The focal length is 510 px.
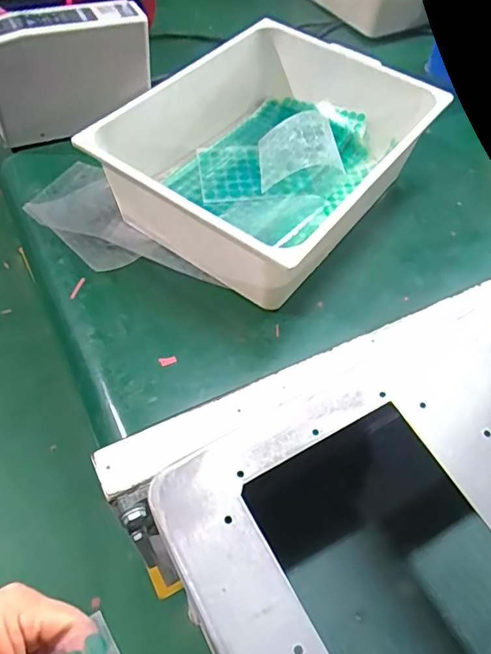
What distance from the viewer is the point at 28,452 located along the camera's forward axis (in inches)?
51.31

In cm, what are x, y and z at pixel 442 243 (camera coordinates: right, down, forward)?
(24.6, -10.5, 64.3)

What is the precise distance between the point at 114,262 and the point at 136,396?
17.5 cm

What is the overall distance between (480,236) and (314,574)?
460mm

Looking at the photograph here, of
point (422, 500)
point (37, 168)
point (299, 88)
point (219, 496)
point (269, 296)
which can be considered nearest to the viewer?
point (219, 496)

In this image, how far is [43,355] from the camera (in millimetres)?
1377

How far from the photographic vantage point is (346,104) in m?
0.727

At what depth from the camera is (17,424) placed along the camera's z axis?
1.343 metres

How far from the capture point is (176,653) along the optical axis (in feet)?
3.314

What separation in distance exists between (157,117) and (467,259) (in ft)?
1.370

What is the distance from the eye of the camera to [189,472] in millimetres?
333

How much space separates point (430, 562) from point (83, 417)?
101.4 cm

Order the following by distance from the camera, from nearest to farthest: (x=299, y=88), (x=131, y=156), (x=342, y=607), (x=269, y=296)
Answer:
(x=342, y=607), (x=269, y=296), (x=131, y=156), (x=299, y=88)

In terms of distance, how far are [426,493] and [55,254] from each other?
46.9cm

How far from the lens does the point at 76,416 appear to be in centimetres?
129.1

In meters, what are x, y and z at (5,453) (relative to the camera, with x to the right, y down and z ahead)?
(-0.618, 0.326, 1.324)

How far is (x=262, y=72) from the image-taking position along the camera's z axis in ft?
2.485

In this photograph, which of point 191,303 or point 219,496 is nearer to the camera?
point 219,496

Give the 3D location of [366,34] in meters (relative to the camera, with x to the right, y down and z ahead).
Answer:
(0.218, -0.529, 0.927)

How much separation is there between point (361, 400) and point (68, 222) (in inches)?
16.99

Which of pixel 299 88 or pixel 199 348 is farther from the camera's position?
pixel 299 88

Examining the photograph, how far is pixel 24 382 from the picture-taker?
1385mm
